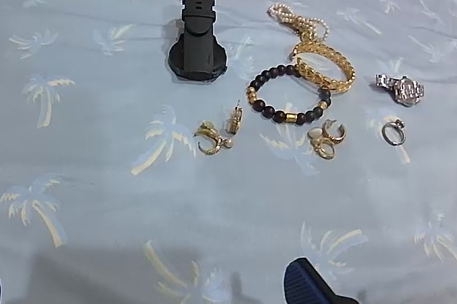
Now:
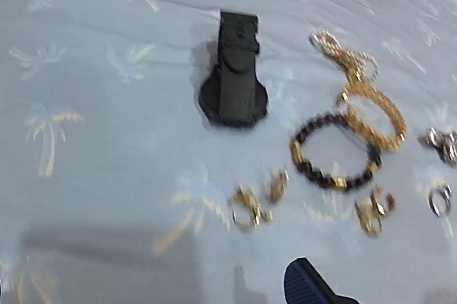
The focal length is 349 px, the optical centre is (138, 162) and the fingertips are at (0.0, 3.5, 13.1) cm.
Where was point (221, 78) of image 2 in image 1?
[184, 42]
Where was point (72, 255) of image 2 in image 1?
[66, 182]
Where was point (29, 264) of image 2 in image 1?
[30, 193]
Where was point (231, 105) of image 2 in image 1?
[194, 62]
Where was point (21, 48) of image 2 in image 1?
[20, 35]
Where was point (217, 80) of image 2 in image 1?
[181, 44]
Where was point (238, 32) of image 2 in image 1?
[197, 5]
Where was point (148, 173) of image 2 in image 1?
[128, 118]
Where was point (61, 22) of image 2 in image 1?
[52, 13]
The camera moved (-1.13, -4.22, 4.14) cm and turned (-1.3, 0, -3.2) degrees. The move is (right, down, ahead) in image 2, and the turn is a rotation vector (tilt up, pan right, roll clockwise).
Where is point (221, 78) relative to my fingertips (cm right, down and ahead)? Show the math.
Match in image 1: (184, 42)
Lens distortion: too large to triangulate
Depth by eye ≈ 20.5 cm
Right of the camera ≈ 5.1 cm
Down from the camera ≈ -5.1 cm
Offset = (right, down, depth) - fingertips = (5.1, -5.1, 20.5) - (0.0, 3.5, 13.1) = (5.1, -8.6, 7.4) cm
Between the fingers? no
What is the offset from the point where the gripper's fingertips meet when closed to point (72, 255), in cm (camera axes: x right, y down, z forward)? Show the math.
Match in image 1: (66, 182)
Lens distortion: small
Corrected for the turn = (66, 182) rotated by (1.3, 0, 3.2) degrees = (65, 170)
Disparity in y = 170 - 255 = -85 px
Pixels from centre = 170 - 162 = 8 px
Depth = (focal length · move down - pixels from centre · move ahead) / disparity = (349 · (-4.22) - 8 · 4.14) / (-85) = (-1472.78 - 33.12) / (-85) = -1505.9 / (-85) = 17.7 cm
Right of the camera ≈ -3.5 cm
Down from the camera ≈ 4.9 cm
Offset = (right, down, depth) - fingertips = (-3.5, 4.9, 17.7) - (0.0, 3.5, 13.1) = (-3.5, 1.4, 4.6) cm
Between the fingers? no
